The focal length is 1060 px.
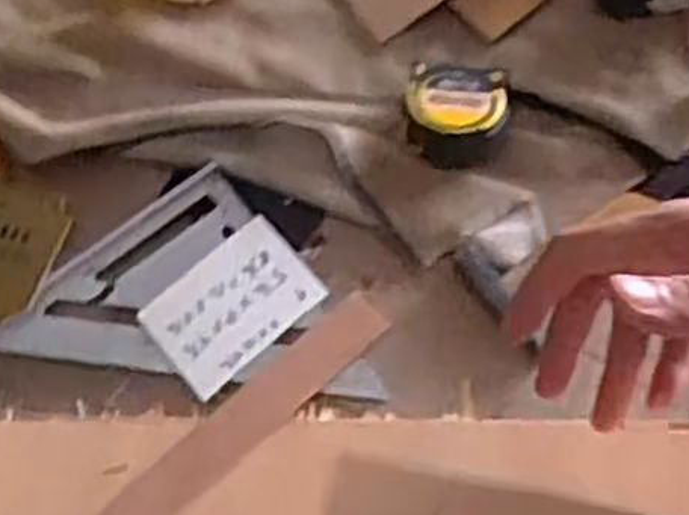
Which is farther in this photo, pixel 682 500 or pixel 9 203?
pixel 9 203

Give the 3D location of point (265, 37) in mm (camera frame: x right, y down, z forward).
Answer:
(-55, -153, 726)

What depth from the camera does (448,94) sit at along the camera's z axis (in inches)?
26.18

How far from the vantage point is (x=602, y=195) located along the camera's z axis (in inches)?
26.12

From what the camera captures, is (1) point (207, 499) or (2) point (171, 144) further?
(2) point (171, 144)

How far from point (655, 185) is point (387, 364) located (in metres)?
0.20

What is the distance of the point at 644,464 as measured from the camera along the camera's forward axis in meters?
0.61

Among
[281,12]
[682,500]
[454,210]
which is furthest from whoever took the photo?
[281,12]

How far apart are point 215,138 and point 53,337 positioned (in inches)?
6.18

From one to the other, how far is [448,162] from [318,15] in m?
0.15

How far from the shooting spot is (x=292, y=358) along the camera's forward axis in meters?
0.65

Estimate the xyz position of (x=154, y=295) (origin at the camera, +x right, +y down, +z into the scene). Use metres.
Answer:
(-0.117, 0.022, 0.670)

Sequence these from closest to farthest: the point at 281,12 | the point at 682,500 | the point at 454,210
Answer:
the point at 682,500 < the point at 454,210 < the point at 281,12

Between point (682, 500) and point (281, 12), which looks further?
point (281, 12)

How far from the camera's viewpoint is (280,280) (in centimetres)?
65.8

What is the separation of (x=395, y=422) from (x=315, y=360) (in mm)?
61

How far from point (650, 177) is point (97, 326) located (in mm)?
354

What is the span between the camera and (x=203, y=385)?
64.6 centimetres

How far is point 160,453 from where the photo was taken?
2.074 feet

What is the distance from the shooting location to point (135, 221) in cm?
68.6

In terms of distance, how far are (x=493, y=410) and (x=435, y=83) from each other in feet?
0.67

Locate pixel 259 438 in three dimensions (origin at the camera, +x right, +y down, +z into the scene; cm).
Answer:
(-4.9, 10.2, 63.2)

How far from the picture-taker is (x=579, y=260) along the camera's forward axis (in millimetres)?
415
